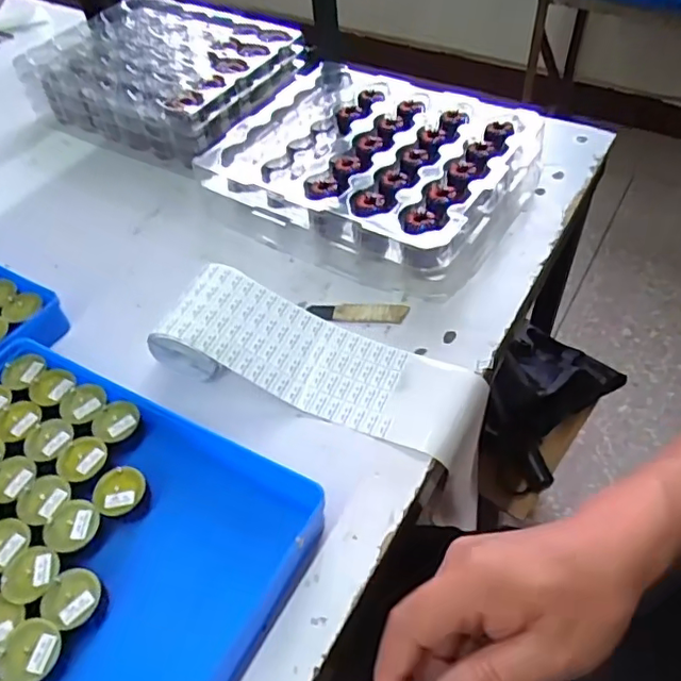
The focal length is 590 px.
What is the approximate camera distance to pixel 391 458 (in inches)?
17.93

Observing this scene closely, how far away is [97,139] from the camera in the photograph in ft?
2.58

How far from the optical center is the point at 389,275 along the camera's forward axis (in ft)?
1.91

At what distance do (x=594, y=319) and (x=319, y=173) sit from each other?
1098mm

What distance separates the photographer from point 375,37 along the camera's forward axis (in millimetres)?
2242

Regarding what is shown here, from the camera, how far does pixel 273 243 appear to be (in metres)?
0.64

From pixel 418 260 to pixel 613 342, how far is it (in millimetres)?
1057

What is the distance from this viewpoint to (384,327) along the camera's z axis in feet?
1.77

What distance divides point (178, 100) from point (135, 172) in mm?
112

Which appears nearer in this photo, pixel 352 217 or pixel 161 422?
pixel 161 422

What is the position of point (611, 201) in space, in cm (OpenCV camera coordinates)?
(76.7, -39.3, 163.9)

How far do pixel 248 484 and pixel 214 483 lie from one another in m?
0.03

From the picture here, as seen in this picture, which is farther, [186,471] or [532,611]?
[186,471]

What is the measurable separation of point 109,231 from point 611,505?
58.4 cm

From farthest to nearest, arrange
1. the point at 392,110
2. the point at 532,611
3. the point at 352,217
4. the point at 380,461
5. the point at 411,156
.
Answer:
the point at 392,110, the point at 411,156, the point at 352,217, the point at 380,461, the point at 532,611

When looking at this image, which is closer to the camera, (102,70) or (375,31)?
(102,70)

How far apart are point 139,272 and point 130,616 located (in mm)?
353

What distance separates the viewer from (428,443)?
0.46m

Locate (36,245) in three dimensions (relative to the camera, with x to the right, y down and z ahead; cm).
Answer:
(-33.1, -10.4, 66.1)

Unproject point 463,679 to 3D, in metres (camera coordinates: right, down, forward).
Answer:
(0.056, 0.154, 0.268)

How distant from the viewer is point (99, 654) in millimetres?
386

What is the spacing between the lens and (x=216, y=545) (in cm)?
43.1

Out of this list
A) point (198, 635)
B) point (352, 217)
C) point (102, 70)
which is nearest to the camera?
point (198, 635)
